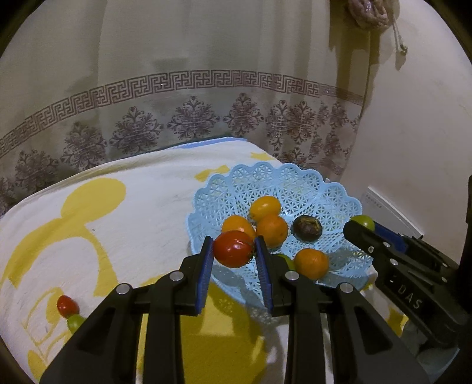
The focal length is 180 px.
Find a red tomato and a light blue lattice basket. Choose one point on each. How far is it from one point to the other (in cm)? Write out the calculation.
Red tomato: at (233, 245), depth ≈ 10.9 cm
Light blue lattice basket: at (302, 192), depth ≈ 26.3 cm
Offset across the image ≈ 11.0 cm
Depth offset = 26.3 - 10.9 = 15.4 cm
Total distance = √(offset across the image² + depth offset²) = √(11.0² + 15.4²) = 18.9 cm
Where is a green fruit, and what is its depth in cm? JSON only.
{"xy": [364, 220], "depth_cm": 13.6}
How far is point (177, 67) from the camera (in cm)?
34.1
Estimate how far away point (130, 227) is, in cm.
22.5
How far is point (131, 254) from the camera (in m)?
0.194
